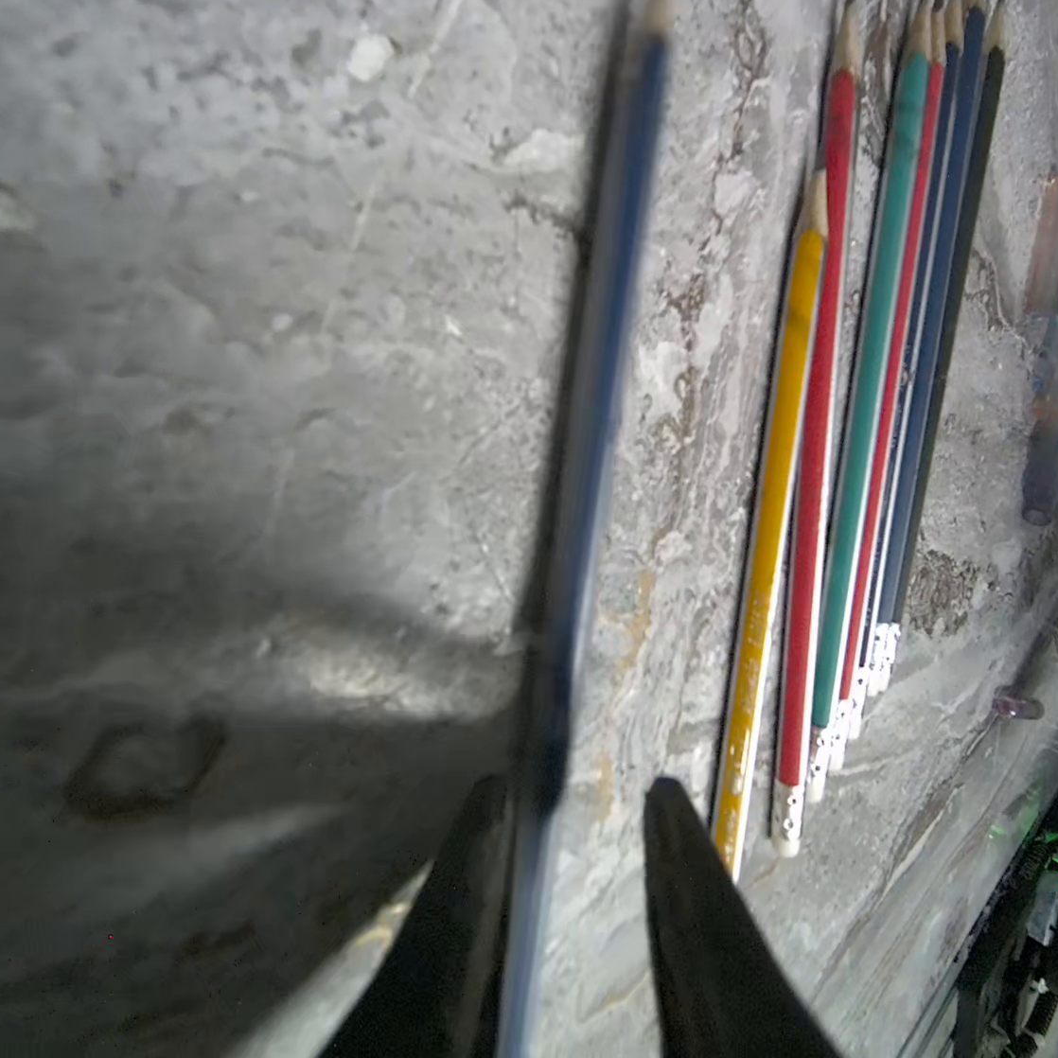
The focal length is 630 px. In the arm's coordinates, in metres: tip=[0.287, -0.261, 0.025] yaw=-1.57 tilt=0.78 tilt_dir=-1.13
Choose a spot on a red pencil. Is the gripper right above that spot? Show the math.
Red pencil: pixel (847, 54)
Spot straight below the gripper: (537, 780)
Gap right in the picture ≈ 0.076 m
Gap up in the picture ≈ 0.120 m
Picture right, in the arm's axes = (cos(yaw), sin(yaw)) = (cos(-1.57), sin(-1.57)) = (0.001, -1.000)
Picture up, in the arm's axes = (-sin(yaw), cos(yaw)) = (1.000, 0.001)
Move = gap right · picture right + gap up · picture up = 0.076 · (0.001, -1.000) + 0.120 · (1.000, 0.001) = (0.120, -0.076) m
Goal = tip + move = (0.287, -0.261) + (0.120, -0.076) = (0.407, -0.337) m
Length of the move = √(0.120² + (-0.076)²) = 0.142 m
Lined up (within 0.02 m)? 0.142 ≥ 0.02, so no
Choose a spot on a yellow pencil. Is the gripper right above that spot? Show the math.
Yellow pencil: pixel (809, 247)
Spot straight below the gripper: (537, 780)
Gap right in the picture ≈ 0.066 m
Gap up in the picture ≈ 0.084 m
Picture right, in the arm's axes = (cos(yaw), sin(yaw)) = (cos(-1.57), sin(-1.57)) = (0.001, -1.000)
Picture up, in the arm's axes = (-sin(yaw), cos(yaw)) = (1.000, 0.001)
Move = gap right · picture right + gap up · picture up = 0.066 · (0.001, -1.000) + 0.084 · (1.000, 0.001) = (0.084, -0.066) m
Goal = tip + move = (0.287, -0.261) + (0.084, -0.066) = (0.371, -0.327) m
Length of the move = √(0.084² + (-0.066)²) = 0.107 m
Lined up (within 0.02 m)? 0.107 ≥ 0.02, so no
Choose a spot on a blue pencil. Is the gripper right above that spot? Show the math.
Blue pencil: pixel (626, 196)
Spot straight below the gripper: (537, 780)
Gap right in the picture ≈ 0.016 m
Gap up in the picture ≈ 0.087 m
Picture right, in the arm's axes = (cos(yaw), sin(yaw)) = (cos(-1.57), sin(-1.57)) = (0.001, -1.000)
Picture up, in the arm's axes = (-sin(yaw), cos(yaw)) = (1.000, 0.001)
Move = gap right · picture right + gap up · picture up = 0.016 · (0.001, -1.000) + 0.087 · (1.000, 0.001) = (0.087, -0.016) m
Goal = tip + move = (0.287, -0.261) + (0.087, -0.016) = (0.374, -0.277) m
Length of the move = √(0.087² + (-0.016)²) = 0.088 m
Lined up (within 0.02 m)? 0.088 ≥ 0.02, so no
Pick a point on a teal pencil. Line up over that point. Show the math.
Teal pencil: pixel (910, 85)
Spot straight below the gripper: (537, 780)
Gap right in the picture ≈ 0.106 m
Gap up in the picture ≈ 0.122 m
Picture right, in the arm's axes = (cos(yaw), sin(yaw)) = (cos(-1.57), sin(-1.57)) = (0.001, -1.000)
Picture up, in the arm's axes = (-sin(yaw), cos(yaw)) = (1.000, 0.001)
Move = gap right · picture right + gap up · picture up = 0.106 · (0.001, -1.000) + 0.122 · (1.000, 0.001) = (0.122, -0.106) m
Goal = tip + move = (0.287, -0.261) + (0.122, -0.106) = (0.409, -0.367) m
Length of the move = √(0.122² + (-0.106)²) = 0.162 m
Lined up before the move (within 0.02 m)? 0.162 ≥ 0.02, so no
